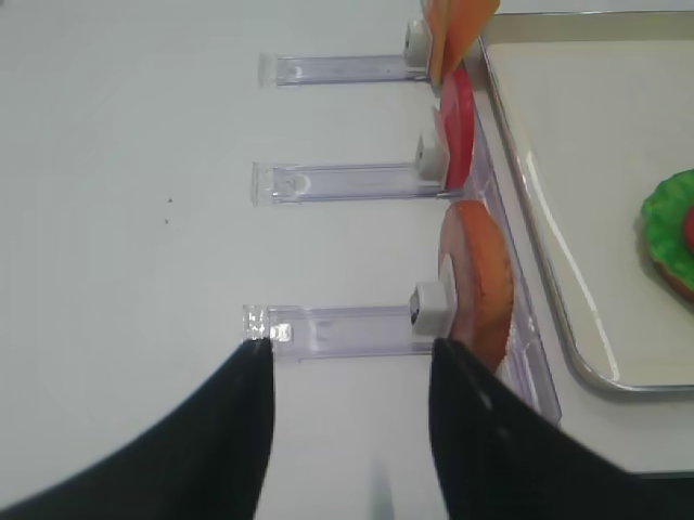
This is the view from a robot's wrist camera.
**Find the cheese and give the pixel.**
(x=453, y=27)

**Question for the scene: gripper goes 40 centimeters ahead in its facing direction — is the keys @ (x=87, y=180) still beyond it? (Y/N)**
no keys in this image

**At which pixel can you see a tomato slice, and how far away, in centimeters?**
(x=458, y=128), 35 centimeters

